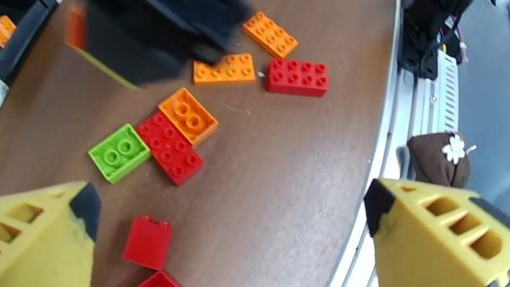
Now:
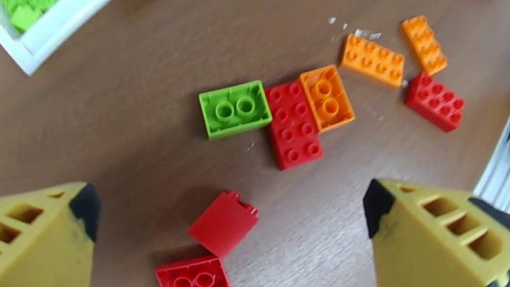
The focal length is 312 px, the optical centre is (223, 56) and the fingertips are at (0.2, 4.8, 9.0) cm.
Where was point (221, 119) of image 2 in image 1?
[112, 163]
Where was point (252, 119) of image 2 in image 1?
[134, 155]
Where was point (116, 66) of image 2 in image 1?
[25, 154]
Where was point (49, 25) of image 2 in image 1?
out of view
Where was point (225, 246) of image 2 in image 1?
[157, 258]
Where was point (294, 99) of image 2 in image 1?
[161, 127]
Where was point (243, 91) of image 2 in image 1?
[119, 136]
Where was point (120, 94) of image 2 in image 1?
[36, 174]
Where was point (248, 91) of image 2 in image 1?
[123, 134]
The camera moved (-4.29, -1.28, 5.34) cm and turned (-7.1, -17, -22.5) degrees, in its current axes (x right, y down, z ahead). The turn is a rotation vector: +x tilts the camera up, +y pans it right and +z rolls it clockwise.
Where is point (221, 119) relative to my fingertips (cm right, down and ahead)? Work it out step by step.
Match in image 1: (112, 163)
Lens distortion: too large to triangulate
Depth by eye ≈ 22.4 cm
Right of the camera = (x − centre x) × depth / focal length = (221 − 223) × 22.4 / 312 = -0.1 cm
Down from the camera = (y − centre y) × depth / focal length = (119 − 56) × 22.4 / 312 = 4.5 cm
From the fingertips = (right, down, depth) − fingertips = (-0.1, 4.5, 22.4) − (0.2, 4.8, 9.0) = (-0.3, -0.3, 13.4) cm
Would the fingertips close on that exact spot? no
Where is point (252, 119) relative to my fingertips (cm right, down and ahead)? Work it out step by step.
Match in image 1: (134, 155)
Lens distortion: too large to triangulate
Depth by eye ≈ 23.2 cm
Right of the camera = (x − centre x) × depth / focal length = (252 − 223) × 23.2 / 312 = 2.2 cm
Down from the camera = (y − centre y) × depth / focal length = (119 − 56) × 23.2 / 312 = 4.7 cm
From the fingertips = (right, down, depth) − fingertips = (2.2, 4.7, 23.2) − (0.2, 4.8, 9.0) = (2.0, -0.1, 14.2) cm
Would the fingertips close on that exact spot? no
